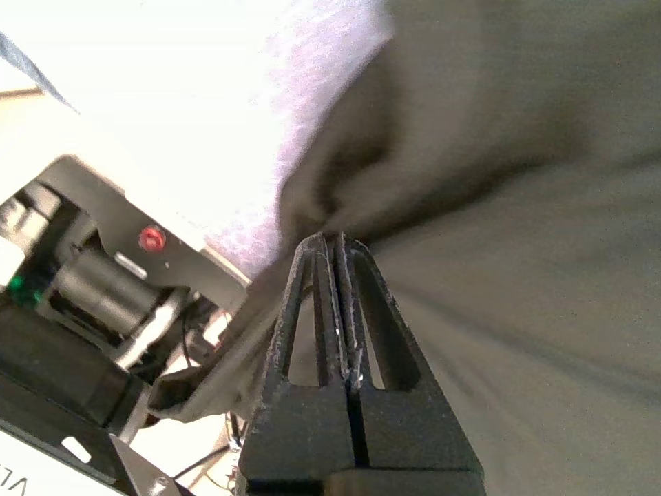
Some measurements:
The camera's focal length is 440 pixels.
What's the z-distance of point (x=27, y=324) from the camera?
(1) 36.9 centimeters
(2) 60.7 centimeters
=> 1
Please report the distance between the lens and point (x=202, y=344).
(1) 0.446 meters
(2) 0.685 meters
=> 2
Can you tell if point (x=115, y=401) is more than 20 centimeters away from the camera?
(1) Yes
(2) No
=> 1
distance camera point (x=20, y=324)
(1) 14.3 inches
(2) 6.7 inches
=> 1
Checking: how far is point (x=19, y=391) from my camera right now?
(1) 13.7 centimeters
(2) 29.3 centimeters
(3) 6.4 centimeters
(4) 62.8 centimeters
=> 2
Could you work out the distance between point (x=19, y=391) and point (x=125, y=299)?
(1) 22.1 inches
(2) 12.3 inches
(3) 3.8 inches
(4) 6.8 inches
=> 2
